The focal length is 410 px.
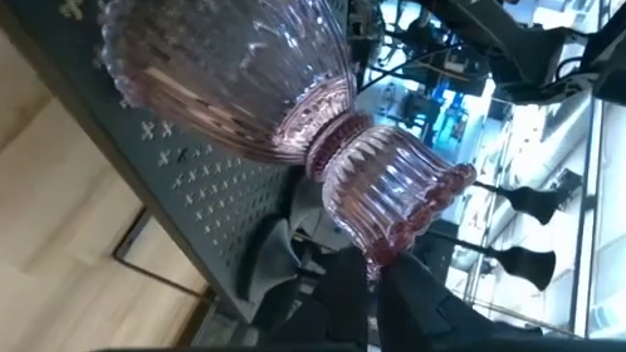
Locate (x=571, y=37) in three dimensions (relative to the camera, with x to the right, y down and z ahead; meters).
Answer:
(0.292, -0.157, 0.450)

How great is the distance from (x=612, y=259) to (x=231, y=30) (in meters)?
3.762

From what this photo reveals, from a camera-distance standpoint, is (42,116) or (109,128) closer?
(109,128)

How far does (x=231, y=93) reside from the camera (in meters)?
0.102

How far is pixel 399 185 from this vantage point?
0.092 metres

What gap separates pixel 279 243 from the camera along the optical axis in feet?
1.009

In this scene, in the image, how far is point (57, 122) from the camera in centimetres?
26.6

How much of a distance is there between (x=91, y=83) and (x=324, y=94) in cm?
6.9

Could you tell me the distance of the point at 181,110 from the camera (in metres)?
0.108

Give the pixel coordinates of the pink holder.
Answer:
(270, 102)

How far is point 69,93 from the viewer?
0.398 feet

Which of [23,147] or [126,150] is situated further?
[23,147]

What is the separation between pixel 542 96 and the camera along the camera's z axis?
47.3 centimetres

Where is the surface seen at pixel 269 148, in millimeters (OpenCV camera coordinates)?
(-11, -7, 107)

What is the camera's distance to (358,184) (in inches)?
3.71

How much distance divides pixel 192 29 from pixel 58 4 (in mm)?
35

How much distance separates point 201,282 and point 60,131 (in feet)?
1.097

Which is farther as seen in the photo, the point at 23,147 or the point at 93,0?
the point at 23,147
